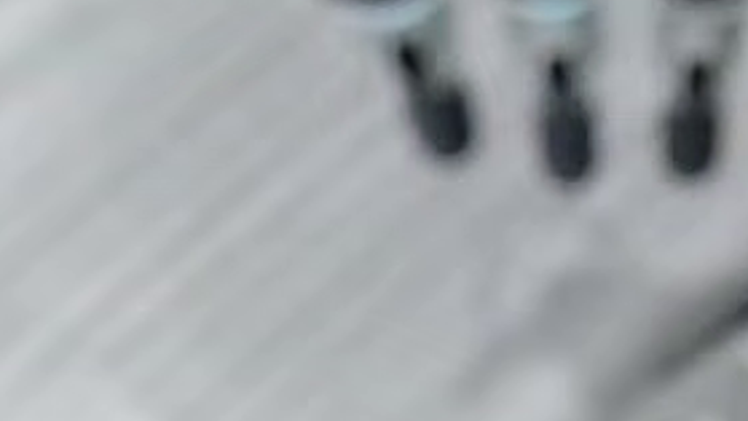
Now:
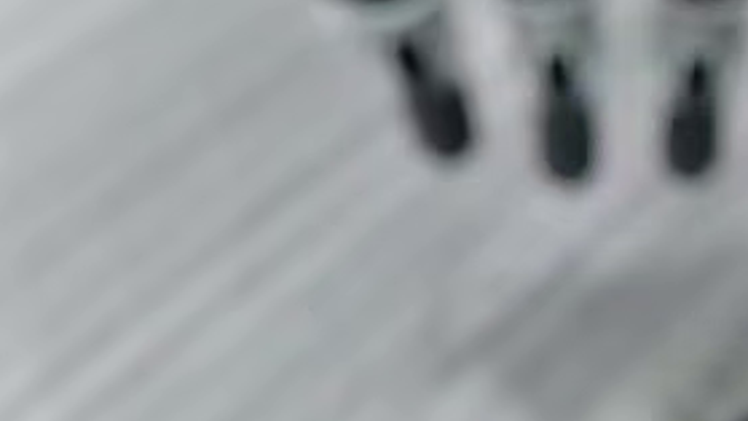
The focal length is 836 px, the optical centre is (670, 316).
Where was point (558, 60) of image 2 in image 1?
on the gripper
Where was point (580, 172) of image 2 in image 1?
on the gripper
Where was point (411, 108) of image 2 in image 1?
on the gripper
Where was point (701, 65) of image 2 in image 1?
on the gripper
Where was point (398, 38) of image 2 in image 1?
on the gripper
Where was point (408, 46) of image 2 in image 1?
on the gripper
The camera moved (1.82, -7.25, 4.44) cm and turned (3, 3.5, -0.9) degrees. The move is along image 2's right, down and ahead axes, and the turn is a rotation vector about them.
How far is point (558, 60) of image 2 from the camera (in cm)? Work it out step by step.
Match in image 1: it moves with the camera, so can't triangulate
Estimated depth: about 14.1 cm
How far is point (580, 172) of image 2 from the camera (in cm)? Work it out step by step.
Match in image 1: it moves with the camera, so can't triangulate
Estimated depth: about 16.9 cm
